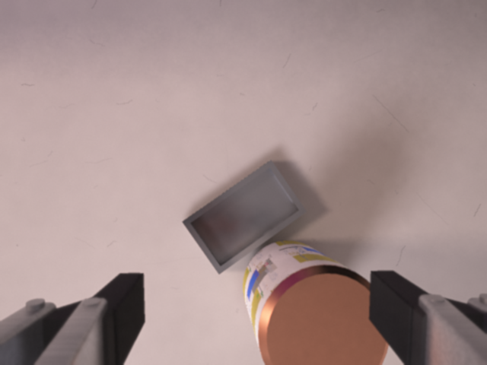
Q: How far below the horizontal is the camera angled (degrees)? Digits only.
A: 85
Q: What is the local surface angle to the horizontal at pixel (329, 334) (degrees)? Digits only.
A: 0
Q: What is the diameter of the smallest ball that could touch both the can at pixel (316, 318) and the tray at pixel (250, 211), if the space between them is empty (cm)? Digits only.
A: 0.5
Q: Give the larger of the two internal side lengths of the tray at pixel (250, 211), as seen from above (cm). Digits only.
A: 7.7
